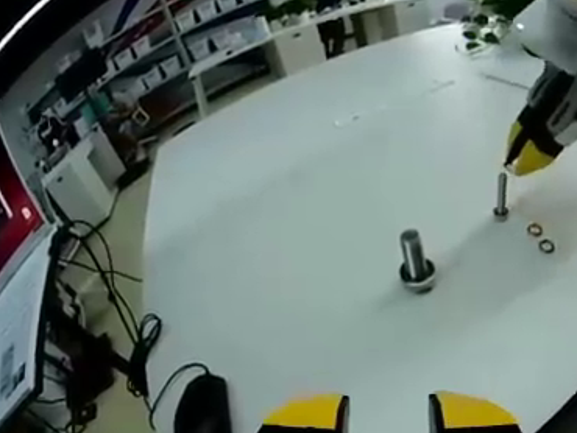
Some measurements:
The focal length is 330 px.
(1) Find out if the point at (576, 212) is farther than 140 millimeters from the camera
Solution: Yes.
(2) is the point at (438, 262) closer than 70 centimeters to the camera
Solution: Yes.
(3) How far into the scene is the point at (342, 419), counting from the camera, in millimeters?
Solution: Depth: 84 millimeters.
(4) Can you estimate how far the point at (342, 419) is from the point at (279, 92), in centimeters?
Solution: Somewhere around 103.1 centimeters.
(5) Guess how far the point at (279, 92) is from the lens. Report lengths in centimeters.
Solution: 100.8 centimeters.
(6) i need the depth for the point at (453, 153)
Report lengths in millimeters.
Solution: It's 444 millimeters away.
